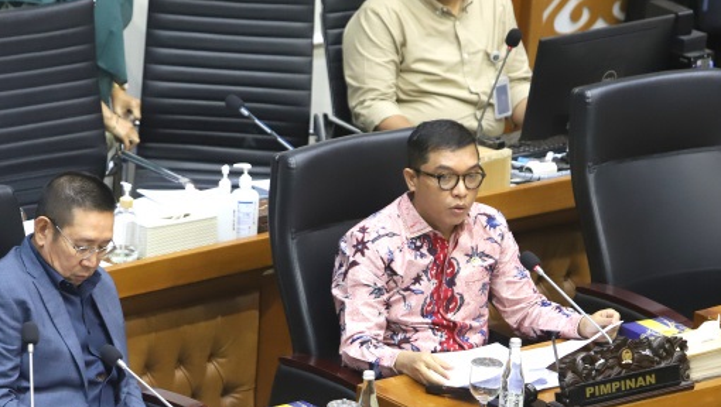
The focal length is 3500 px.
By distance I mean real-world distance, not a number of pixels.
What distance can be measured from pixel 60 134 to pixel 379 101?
93cm

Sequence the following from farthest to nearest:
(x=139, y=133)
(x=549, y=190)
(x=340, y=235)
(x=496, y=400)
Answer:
(x=139, y=133)
(x=549, y=190)
(x=340, y=235)
(x=496, y=400)

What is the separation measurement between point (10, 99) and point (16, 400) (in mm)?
3484

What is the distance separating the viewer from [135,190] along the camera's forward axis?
30.4 feet

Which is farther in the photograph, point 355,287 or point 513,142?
point 513,142

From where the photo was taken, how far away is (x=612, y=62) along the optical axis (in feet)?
30.1

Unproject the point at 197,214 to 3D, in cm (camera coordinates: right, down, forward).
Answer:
(-38, 2, 806)

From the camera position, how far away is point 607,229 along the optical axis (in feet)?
27.0

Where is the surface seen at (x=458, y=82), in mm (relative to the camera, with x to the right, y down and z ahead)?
(289, -356, 10301)

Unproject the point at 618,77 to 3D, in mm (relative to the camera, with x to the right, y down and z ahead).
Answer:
(684, -335, 9288)

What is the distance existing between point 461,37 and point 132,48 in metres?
1.76

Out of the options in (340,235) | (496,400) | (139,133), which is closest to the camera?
(496,400)

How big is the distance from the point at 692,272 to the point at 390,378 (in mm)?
1825

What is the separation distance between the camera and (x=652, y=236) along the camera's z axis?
27.4 ft

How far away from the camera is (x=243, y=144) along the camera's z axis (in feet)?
35.9

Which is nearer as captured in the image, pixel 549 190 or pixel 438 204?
pixel 438 204

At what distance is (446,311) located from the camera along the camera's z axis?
24.5 feet

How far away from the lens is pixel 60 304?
666cm

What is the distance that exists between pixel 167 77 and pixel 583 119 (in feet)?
9.38

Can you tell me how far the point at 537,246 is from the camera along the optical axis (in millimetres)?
9378

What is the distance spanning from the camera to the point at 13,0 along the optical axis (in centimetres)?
1041

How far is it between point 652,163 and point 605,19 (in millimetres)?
4571

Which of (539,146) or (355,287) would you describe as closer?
(355,287)
